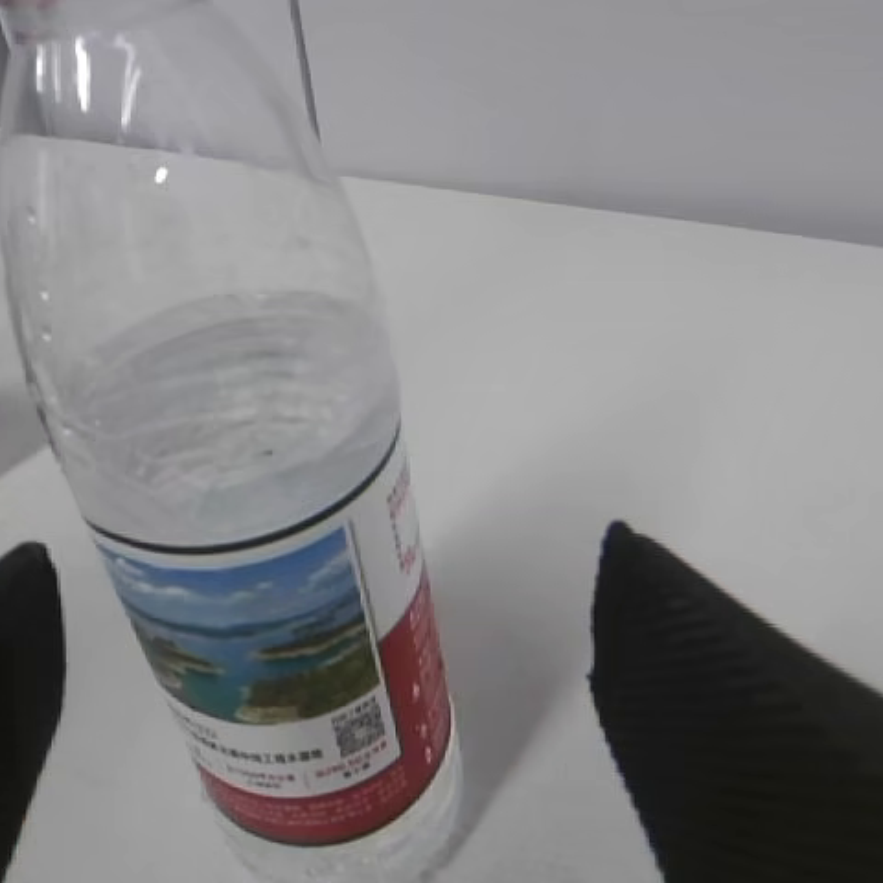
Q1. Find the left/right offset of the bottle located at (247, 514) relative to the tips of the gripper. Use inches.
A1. Left by 0.5 inches

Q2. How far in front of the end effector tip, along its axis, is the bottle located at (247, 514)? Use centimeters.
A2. 2.8 centimeters

